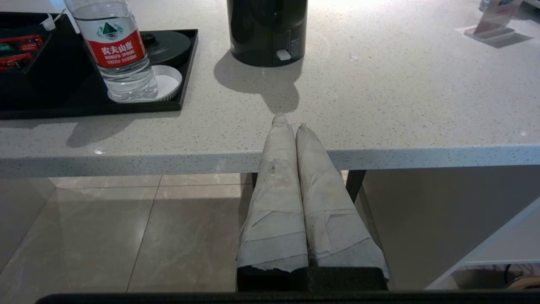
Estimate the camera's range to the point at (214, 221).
1201 millimeters
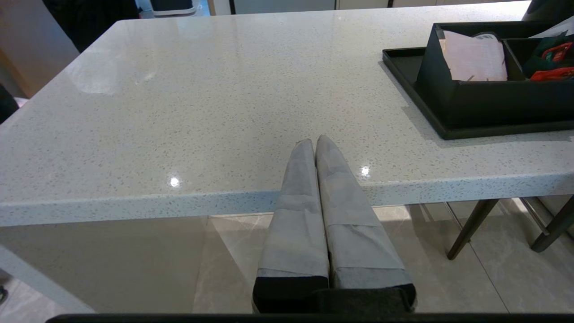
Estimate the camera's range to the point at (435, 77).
389 millimeters
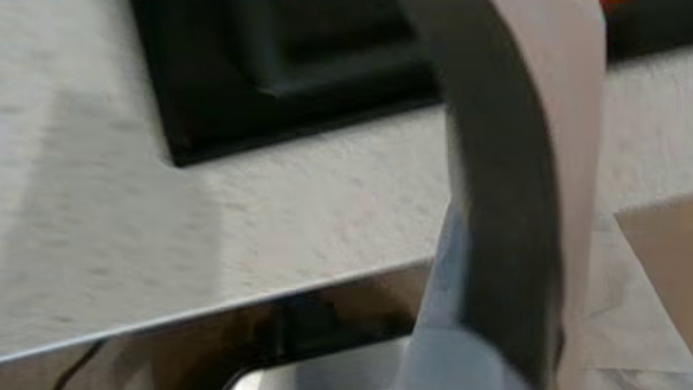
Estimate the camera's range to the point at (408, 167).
306 millimeters
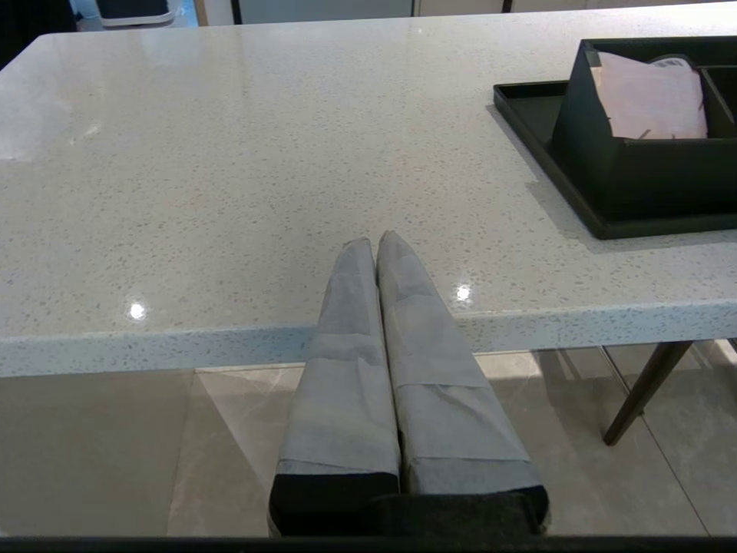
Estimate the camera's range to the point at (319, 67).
617 millimeters
